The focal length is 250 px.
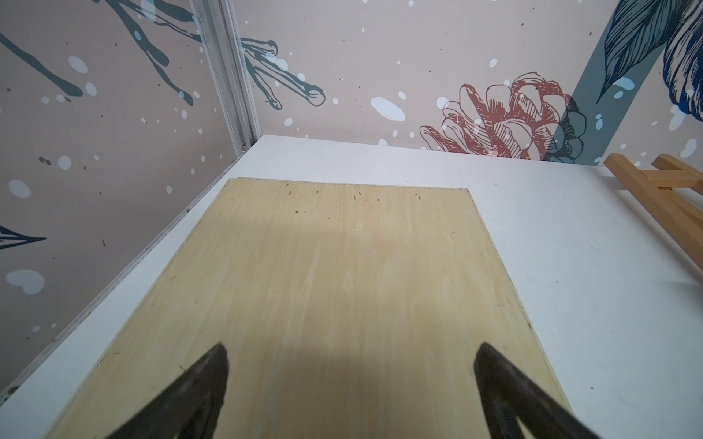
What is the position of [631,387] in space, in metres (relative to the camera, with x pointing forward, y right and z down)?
(0.173, 0.198, 0.114)

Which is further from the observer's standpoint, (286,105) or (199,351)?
(286,105)

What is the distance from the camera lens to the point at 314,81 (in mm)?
425

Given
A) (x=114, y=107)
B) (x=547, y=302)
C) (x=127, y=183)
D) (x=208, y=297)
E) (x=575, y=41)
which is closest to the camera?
(x=208, y=297)

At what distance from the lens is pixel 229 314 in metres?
0.191

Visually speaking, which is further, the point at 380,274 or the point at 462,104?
the point at 462,104

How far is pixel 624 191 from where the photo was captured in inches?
13.47

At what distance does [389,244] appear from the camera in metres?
0.243

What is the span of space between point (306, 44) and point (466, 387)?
0.453 metres

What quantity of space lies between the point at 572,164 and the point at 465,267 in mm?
328

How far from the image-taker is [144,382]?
6.24 inches

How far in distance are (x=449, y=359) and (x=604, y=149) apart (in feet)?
1.559

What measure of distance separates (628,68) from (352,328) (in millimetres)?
508

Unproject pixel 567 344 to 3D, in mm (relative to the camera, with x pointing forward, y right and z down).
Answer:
(195, 172, 96)

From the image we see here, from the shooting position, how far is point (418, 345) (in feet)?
0.576

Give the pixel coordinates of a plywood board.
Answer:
(341,266)

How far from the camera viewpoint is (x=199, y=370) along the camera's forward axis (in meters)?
0.079

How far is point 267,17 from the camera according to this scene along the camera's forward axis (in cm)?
38.0
